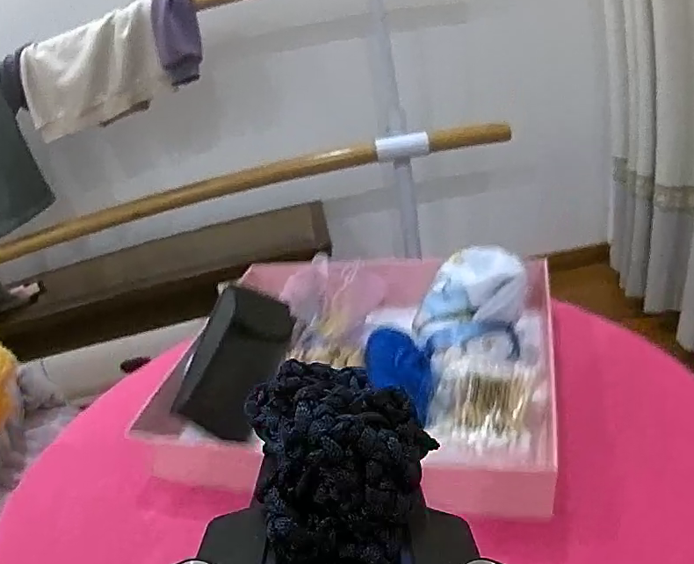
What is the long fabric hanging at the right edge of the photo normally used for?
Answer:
It is normally used to cover a window and block light or give privacy.
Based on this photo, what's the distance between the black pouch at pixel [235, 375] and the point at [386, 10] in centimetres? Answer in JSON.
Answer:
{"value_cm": 129.4}
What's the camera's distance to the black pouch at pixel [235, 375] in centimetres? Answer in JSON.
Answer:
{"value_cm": 37.6}
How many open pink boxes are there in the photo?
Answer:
There is one open pink box.
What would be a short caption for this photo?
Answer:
Assorted items on a round table
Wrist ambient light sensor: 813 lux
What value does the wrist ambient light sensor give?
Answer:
The wrist ambient light sensor reads 813 lux.
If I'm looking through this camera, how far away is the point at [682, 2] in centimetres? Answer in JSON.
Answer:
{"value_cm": 99.6}
